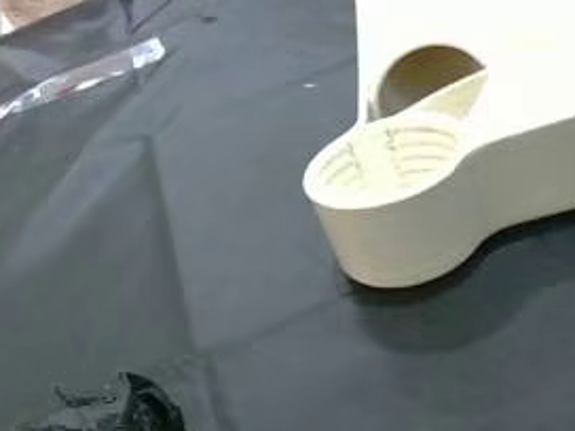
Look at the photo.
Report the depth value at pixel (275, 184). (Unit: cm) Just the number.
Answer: 36.7
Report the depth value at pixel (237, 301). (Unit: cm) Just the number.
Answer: 30.5
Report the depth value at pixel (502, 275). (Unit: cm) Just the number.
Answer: 26.2
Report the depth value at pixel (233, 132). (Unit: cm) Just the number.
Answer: 42.9
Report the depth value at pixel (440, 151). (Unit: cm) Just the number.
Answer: 28.2
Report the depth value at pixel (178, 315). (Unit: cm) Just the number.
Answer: 31.1
